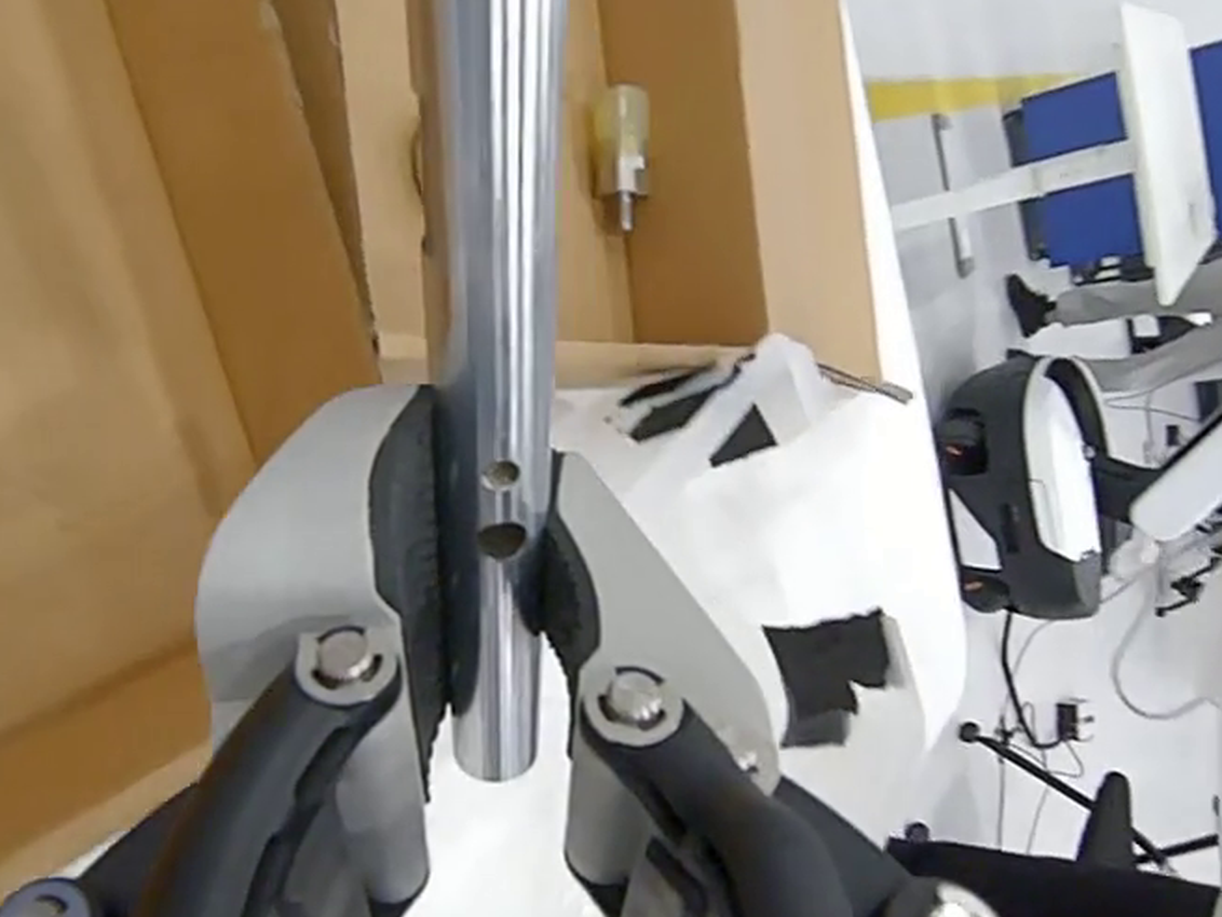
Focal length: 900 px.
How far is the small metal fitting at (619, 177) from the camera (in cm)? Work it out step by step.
True span ≈ 6.4 cm
Opposite edges: (619, 84), (619, 233)
Apparent span = 233 − 84 = 149 px
Distance = focal length × true span ÷ apparent span = 900 × 6.4 ÷ 149 = 38.7 cm
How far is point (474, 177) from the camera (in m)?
0.10
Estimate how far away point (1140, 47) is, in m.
1.83
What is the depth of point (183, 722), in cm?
21.9
